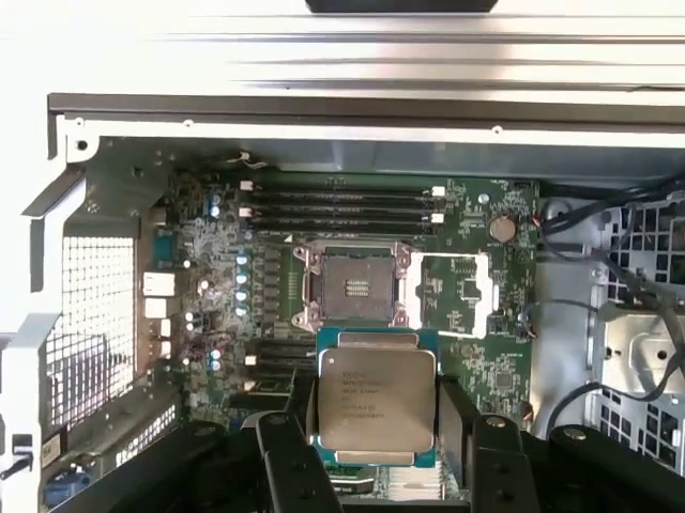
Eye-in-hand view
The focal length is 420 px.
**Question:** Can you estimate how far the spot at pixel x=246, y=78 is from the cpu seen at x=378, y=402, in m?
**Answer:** 0.306 m

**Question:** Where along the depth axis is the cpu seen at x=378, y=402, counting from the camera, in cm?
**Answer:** 15.5 cm

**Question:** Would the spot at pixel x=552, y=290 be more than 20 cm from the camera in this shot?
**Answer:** yes

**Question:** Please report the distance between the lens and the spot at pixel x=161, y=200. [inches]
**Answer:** 12.7 in

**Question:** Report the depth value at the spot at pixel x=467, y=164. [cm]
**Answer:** 29.7 cm

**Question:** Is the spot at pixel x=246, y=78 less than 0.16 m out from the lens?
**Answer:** no

